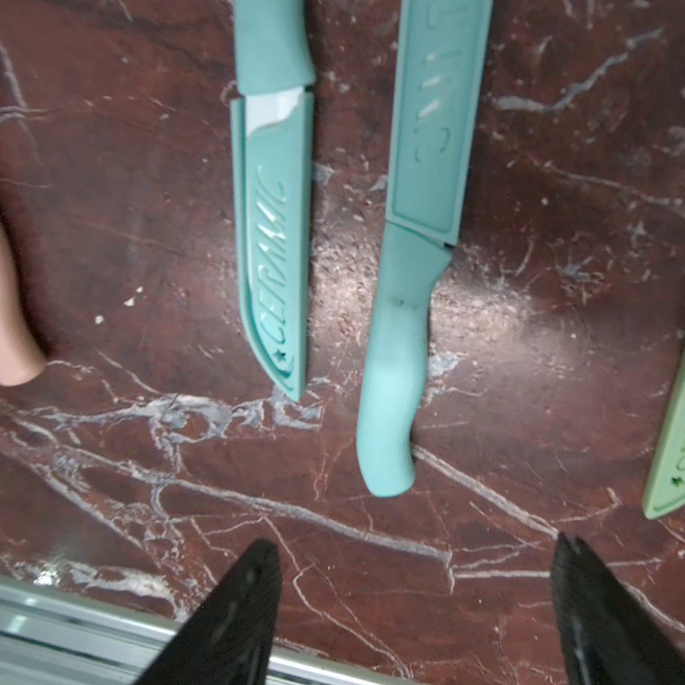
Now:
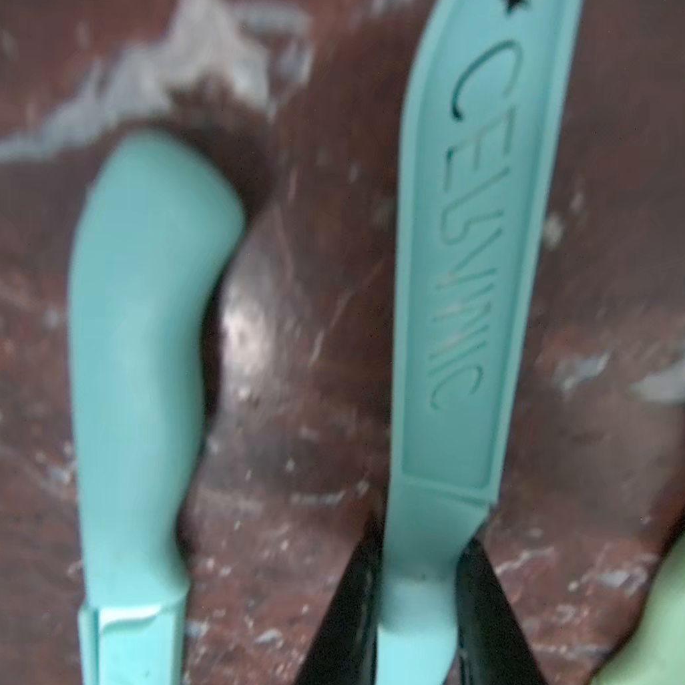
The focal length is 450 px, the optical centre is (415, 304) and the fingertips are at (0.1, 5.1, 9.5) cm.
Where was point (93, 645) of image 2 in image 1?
[241, 143]
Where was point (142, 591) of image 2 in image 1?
[279, 65]
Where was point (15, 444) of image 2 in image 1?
out of view
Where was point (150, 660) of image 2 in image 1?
[286, 175]
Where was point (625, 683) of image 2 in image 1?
out of view
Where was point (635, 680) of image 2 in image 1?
out of view
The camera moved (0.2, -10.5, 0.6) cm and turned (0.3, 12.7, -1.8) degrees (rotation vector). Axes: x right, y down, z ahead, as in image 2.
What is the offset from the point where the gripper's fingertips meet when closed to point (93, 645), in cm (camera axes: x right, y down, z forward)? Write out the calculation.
Same point in image 1: (241, 143)
Lens distortion: small
Corrected for the turn = (241, 143) rotated by (-0.3, -12.7, 1.8) degrees = (120, 119)
Disparity in y = 119 - 645 = -526 px
Pixels from centre = 119 - 304 = -185 px
Depth = (focal length * move down - pixels from centre * move ahead) / disparity = (450 * (-10.5) - (-185) * 0.6) / (-526) = (-4725 - (-111)) / (-526) = -4614 / (-526) = 8.8 cm
Right of the camera ≈ -6.3 cm
Down from the camera ≈ 6.2 cm
Offset = (right, down, depth) - fingertips = (-6.3, 6.2, 8.8) - (0.1, 5.1, 9.5) = (-6.4, 1.1, -0.7) cm
Between the fingers? no
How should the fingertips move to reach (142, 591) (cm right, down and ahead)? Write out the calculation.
Same point in image 1: (279, 65)
Lens distortion: small
Corrected for the turn = (279, 65) rotated by (-0.3, -12.7, 1.8) degrees = (170, 39)
Disparity in y = 39 - 591 = -552 px
Pixels from centre = 39 - 304 = -265 px
Depth = (focal length * move down - pixels from centre * move ahead) / disparity = (450 * (-10.5) - (-265) * 0.6) / (-552) = (-4725 - (-159)) / (-552) = -4566 / (-552) = 8.3 cm
Right of the camera ≈ -5.0 cm
Down from the camera ≈ 4.9 cm
Offset = (right, down, depth) - fingertips = (-5.0, 4.9, 8.3) - (0.1, 5.1, 9.5) = (-5.1, -0.2, -1.2) cm
Between the fingers? no
